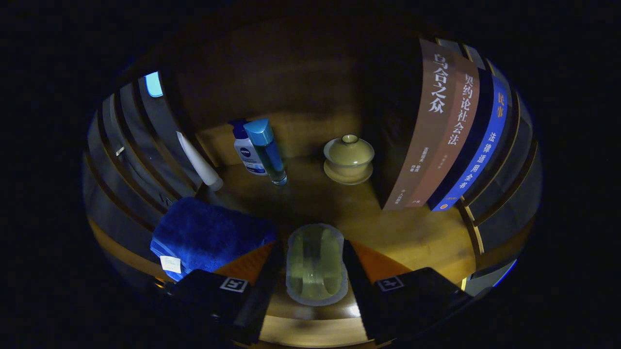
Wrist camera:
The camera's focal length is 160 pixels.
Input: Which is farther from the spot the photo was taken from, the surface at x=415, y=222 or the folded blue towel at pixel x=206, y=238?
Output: the surface at x=415, y=222
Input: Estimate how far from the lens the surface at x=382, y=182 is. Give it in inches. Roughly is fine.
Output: 9 in
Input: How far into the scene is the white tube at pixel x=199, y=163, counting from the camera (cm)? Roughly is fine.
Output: 24 cm
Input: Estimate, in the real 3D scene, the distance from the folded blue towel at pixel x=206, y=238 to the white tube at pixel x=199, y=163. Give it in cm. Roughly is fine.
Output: 17 cm
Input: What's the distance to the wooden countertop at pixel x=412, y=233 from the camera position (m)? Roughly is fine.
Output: 0.19 m
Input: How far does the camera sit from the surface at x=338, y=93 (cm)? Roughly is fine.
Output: 23 cm
